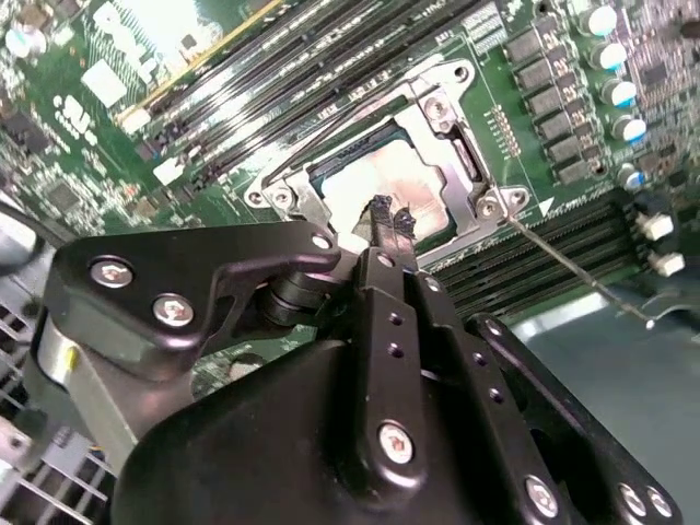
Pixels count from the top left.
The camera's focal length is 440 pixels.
Question: How far away does the cpu cover at x=443, y=121 sit from the point where this was shot?
Answer: 16.1 centimeters

Question: hey which is further back, the spot at pixel x=664, y=415 or the spot at pixel x=178, y=224
Answer: the spot at pixel x=178, y=224

Question: What's the z-distance of the spot at pixel x=222, y=201 from the camera?
Answer: 18.6 centimeters

Question: How far does the cpu cover at x=443, y=121 sit from the spot at pixel x=222, y=201?
Answer: 9.7 centimeters

